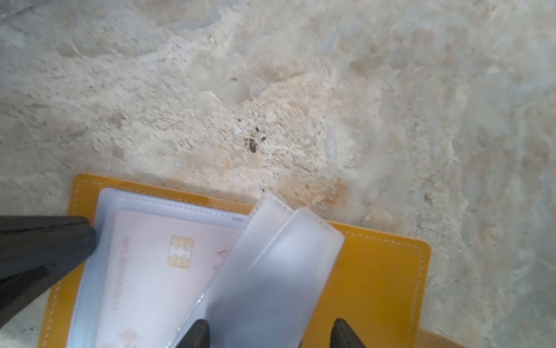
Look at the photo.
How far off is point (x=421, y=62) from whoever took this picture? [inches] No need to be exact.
5 in

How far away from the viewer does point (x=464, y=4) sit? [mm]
134 mm

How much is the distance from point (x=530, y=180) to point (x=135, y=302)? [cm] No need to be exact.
19 cm

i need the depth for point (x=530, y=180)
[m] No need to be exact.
0.13 m

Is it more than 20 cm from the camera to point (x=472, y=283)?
no

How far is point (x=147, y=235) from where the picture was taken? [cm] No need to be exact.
9 cm

